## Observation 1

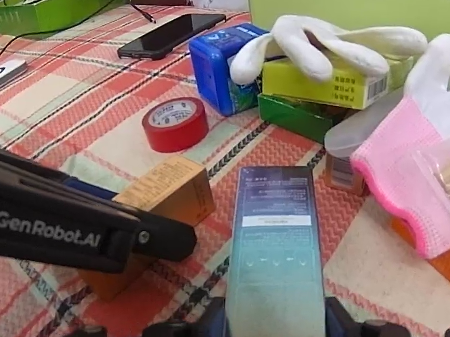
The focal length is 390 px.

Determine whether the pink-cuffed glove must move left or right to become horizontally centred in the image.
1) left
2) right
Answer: 1) left
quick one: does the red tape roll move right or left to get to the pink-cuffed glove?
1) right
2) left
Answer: 1) right
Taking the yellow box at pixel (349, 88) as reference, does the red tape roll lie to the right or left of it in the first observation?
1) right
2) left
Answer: 2) left
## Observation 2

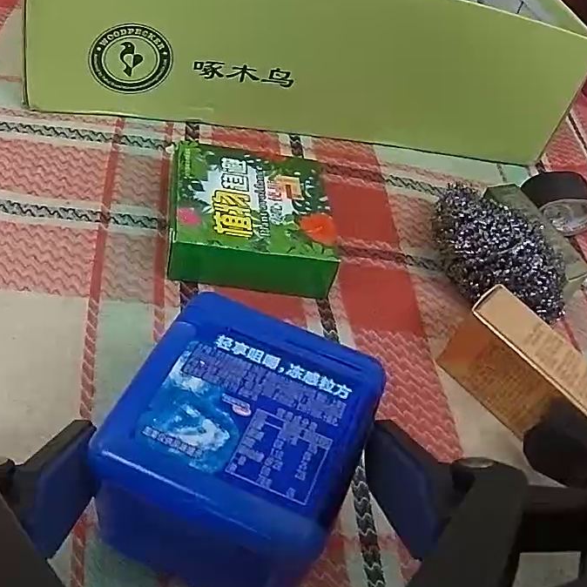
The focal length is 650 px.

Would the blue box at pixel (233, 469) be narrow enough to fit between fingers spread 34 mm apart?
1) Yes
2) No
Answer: 2) No
